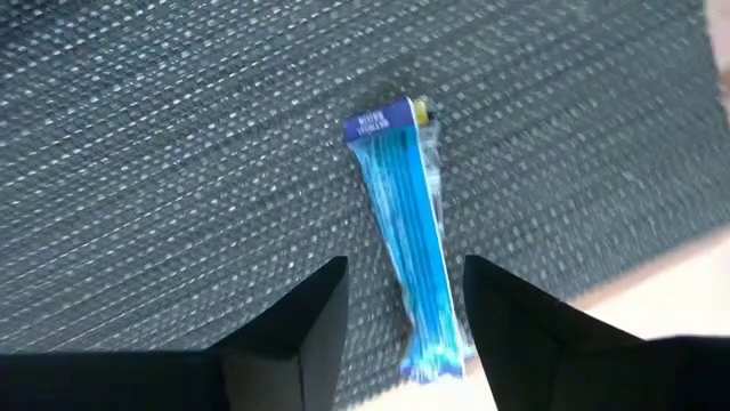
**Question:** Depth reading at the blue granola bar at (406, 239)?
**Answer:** 16.2 cm.

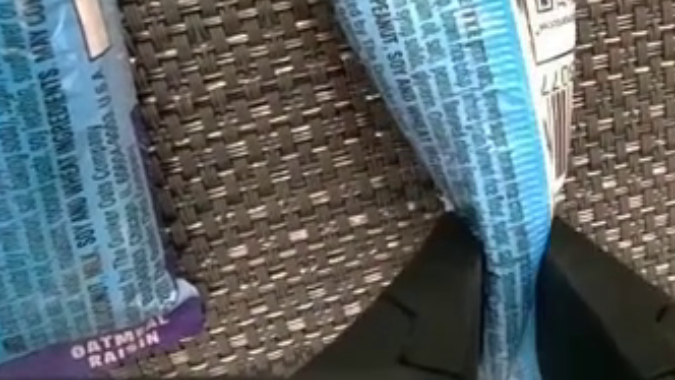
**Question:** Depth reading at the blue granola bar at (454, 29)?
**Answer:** 9.3 cm.

